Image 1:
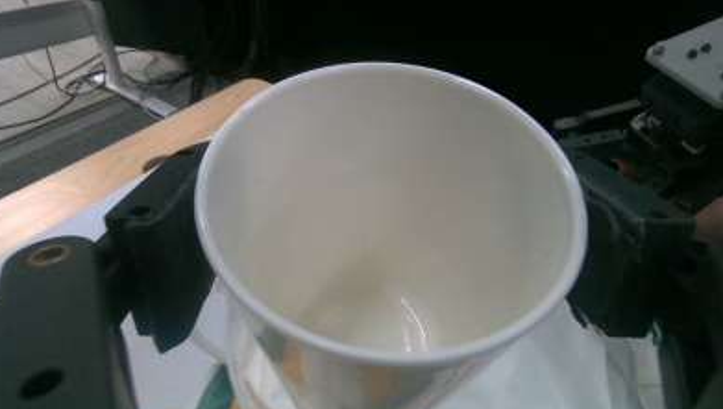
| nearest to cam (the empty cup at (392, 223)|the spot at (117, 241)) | The spot at (117, 241). |
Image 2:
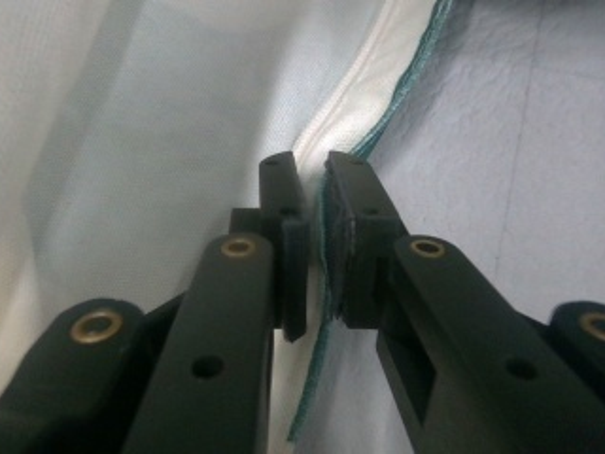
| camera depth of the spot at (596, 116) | 12 cm. |
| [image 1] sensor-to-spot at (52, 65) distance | 187 cm. |
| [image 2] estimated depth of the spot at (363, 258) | 7 cm. |
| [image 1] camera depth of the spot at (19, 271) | 6 cm. |
